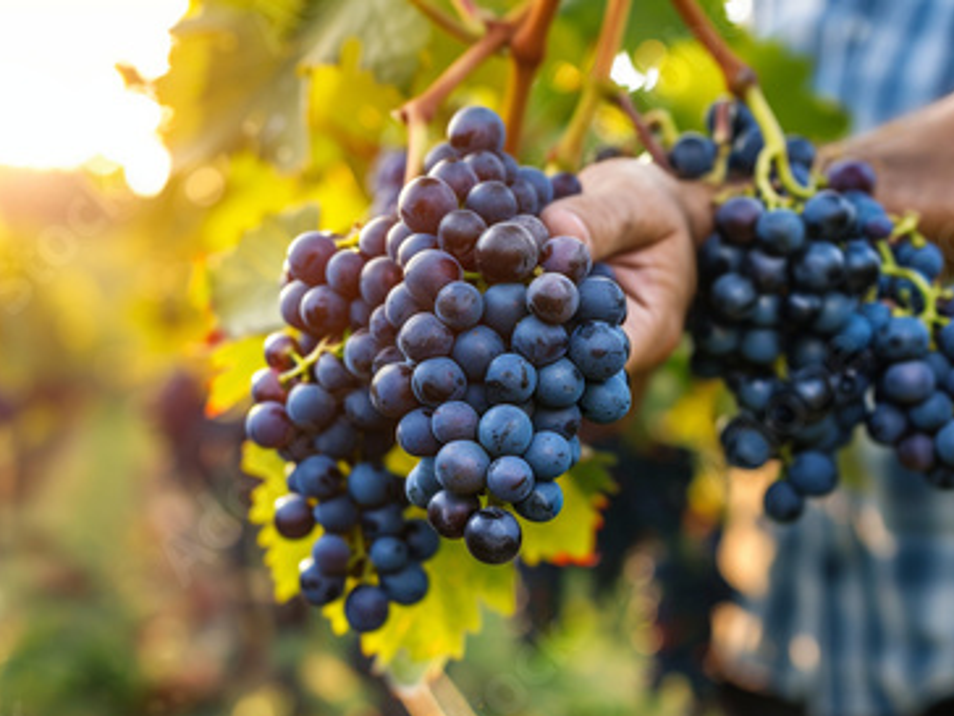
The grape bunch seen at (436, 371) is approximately 5.3 inches in width.
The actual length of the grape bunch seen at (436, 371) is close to 7.9 inches.
